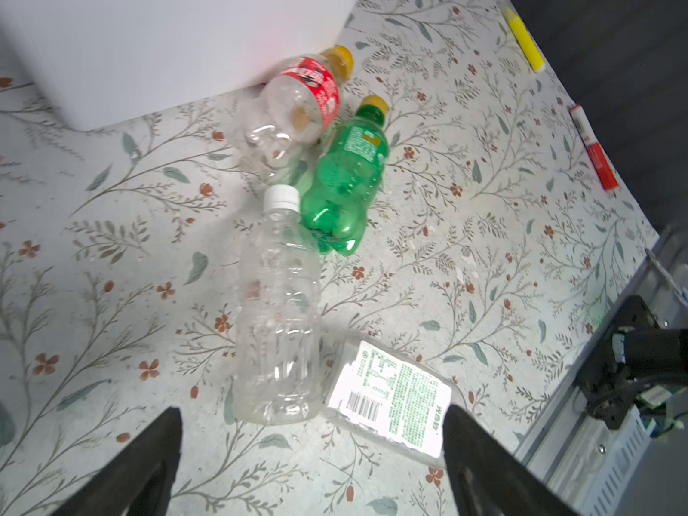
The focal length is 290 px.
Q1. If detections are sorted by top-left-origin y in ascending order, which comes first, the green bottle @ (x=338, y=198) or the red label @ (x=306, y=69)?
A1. the red label

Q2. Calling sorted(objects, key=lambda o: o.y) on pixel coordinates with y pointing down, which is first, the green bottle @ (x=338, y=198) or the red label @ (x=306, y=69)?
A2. the red label

